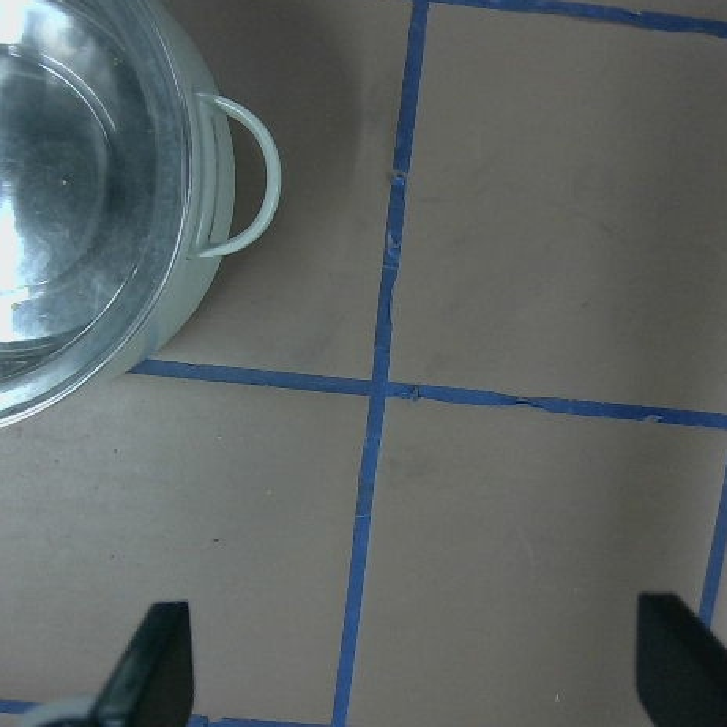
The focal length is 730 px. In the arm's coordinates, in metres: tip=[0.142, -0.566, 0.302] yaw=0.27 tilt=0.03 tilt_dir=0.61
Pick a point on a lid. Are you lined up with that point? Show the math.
Lid: pixel (21, 150)
Where the gripper would land: (363, 401)
Offset right in the image ≈ -0.182 m
Offset up in the image ≈ 0.147 m
Image right, in the arm's axes = (cos(yaw), sin(yaw)) = (cos(0.27), sin(0.27)) = (0.964, 0.267)
Image up, in the arm's axes = (-sin(yaw), cos(yaw)) = (-0.267, 0.964)
Move = offset right · image right + offset up · image up = -0.182 · (0.964, 0.267) + 0.147 · (-0.267, 0.964) = (-0.215, 0.093) m
Goal = tip + move = (0.142, -0.566) + (-0.215, 0.093) = (-0.073, -0.473) m
Distance to move = √((-0.215)² + 0.093²) = 0.234 m
Lined up (within 0.02 m)? 0.234 ≥ 0.02, so no
